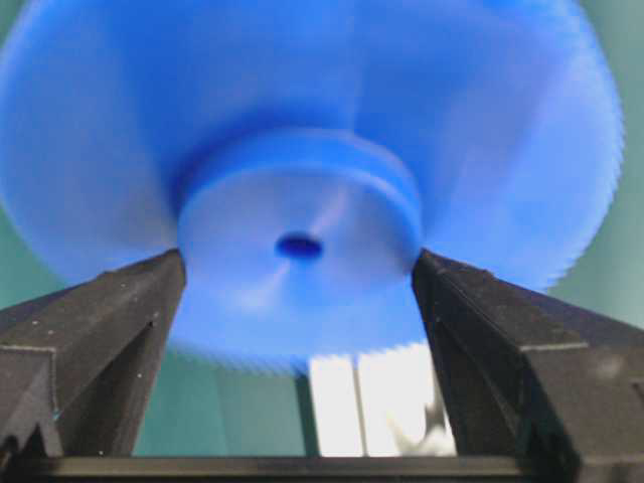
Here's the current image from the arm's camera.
direct distance pixel <61, 310>–the hub seen at <303, 206>	6.2 cm
depth of the hub seen at <303, 206>	15.3 cm
pixel <562, 383> distance from lens	8.9 cm
real distance pixel <562, 383> to pixel <271, 296>	9.6 cm
pixel <61, 310> camera range	11.3 cm
larger camera distance pixel <271, 296> or pixel <390, 420>	Pixel <390, 420>
depth offset pixel <608, 267> relative to pixel <552, 333>	13.2 cm
